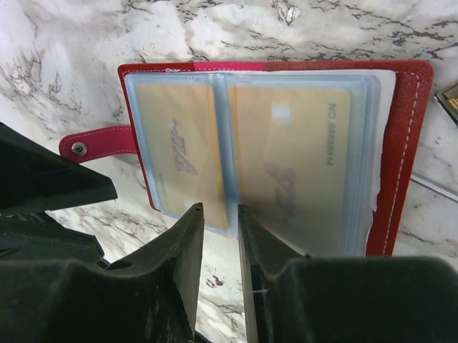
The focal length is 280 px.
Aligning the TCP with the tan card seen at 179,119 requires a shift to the left.
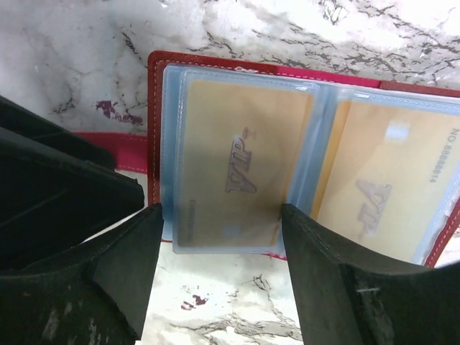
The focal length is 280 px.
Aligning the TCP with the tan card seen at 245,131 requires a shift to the right.
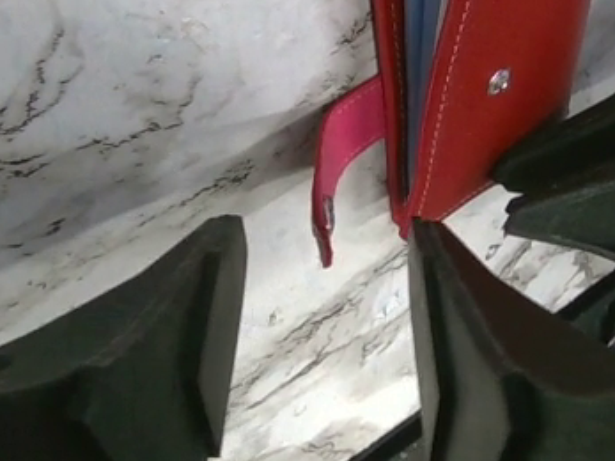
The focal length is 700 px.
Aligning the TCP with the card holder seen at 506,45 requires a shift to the right.
